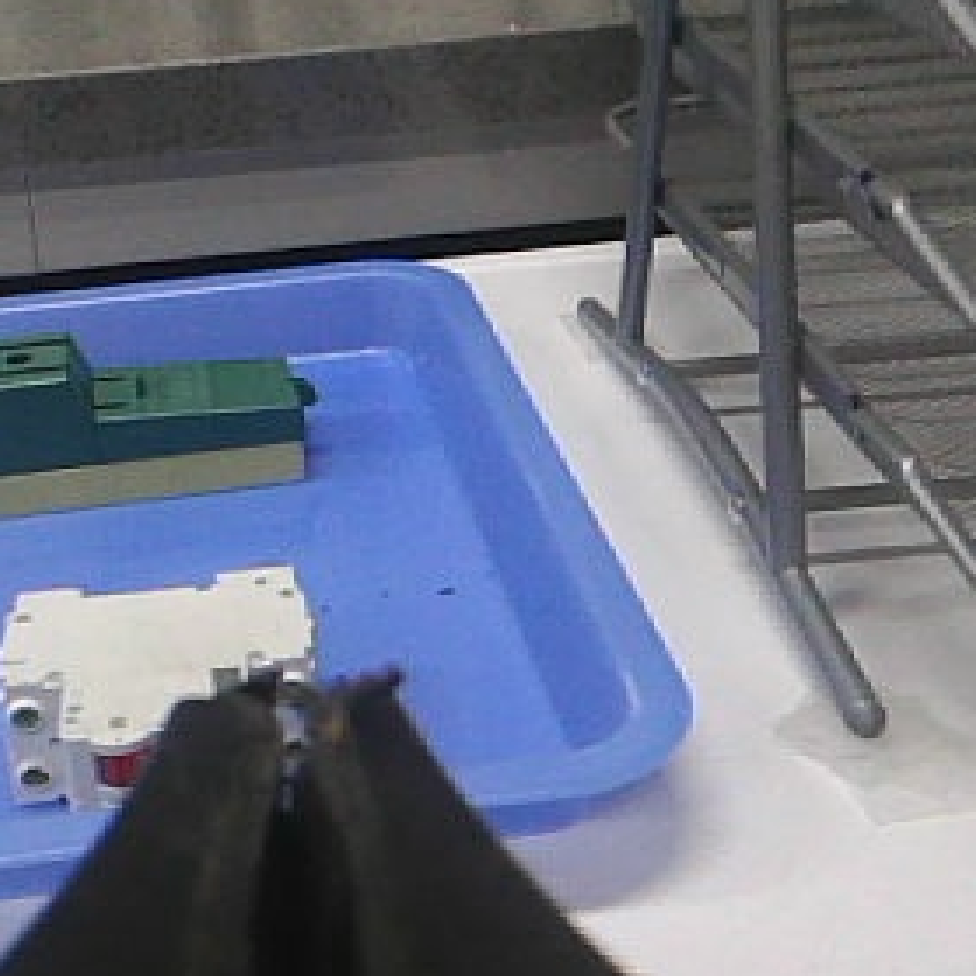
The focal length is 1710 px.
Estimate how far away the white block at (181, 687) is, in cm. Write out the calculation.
True size ~ 7.2 cm
Endpoints: (5, 706), (304, 675)
Apparent size = sqrt((304 - 5)**2 + (706 - 675)**2) = 301 px
Depth = focal length * true size / apparent size = 1710 * 7.2 / 301 = 40.9 cm
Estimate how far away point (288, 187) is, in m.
0.737
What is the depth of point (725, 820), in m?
0.408
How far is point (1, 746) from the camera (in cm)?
45.1
